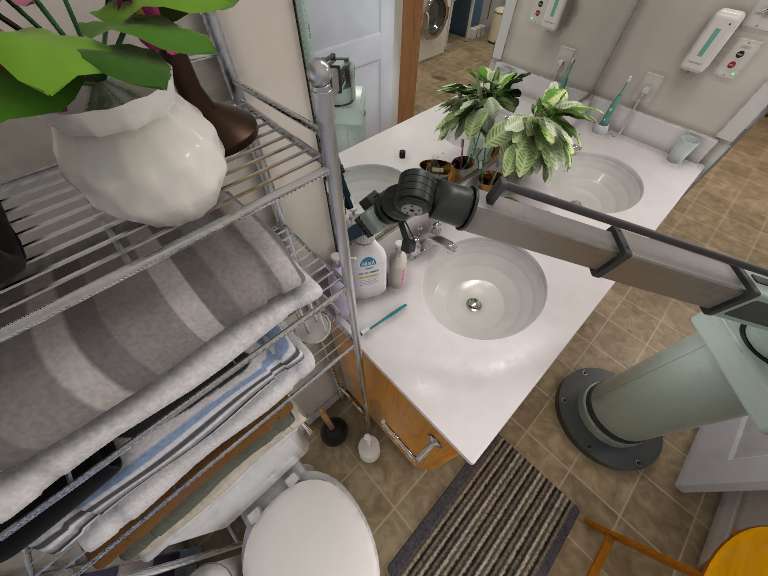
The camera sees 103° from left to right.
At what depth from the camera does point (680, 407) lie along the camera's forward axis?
106.3 cm

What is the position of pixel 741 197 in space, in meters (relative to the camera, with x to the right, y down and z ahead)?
(2.984, -0.755, 2.571)

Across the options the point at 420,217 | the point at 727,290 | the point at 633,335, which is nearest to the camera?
the point at 727,290

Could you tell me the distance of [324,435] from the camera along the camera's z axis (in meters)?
1.440

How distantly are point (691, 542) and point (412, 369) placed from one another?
1.560 metres

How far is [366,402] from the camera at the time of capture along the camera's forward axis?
3.636 feet

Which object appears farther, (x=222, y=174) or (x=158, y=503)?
(x=158, y=503)

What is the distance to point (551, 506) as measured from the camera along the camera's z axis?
4.396 feet

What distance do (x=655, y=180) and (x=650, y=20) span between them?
2.010 feet

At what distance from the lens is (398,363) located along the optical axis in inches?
31.50

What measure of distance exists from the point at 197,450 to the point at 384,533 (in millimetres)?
1117

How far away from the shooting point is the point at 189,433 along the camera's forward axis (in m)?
0.472

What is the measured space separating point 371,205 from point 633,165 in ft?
4.381

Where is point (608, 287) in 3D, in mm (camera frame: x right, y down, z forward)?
(690, -2, 947)

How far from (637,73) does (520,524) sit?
1.981 m

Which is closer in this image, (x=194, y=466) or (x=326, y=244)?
(x=194, y=466)

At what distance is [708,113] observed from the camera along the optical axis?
4.034ft

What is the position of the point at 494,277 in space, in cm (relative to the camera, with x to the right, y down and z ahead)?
(39.6, -3.8, 110.5)

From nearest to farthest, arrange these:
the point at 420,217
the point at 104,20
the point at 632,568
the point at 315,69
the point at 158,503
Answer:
1. the point at 104,20
2. the point at 315,69
3. the point at 158,503
4. the point at 420,217
5. the point at 632,568

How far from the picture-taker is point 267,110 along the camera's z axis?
47.0 centimetres

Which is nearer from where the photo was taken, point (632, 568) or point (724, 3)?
point (724, 3)

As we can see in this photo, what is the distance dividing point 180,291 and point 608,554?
182.5 cm

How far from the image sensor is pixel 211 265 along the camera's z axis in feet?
1.195
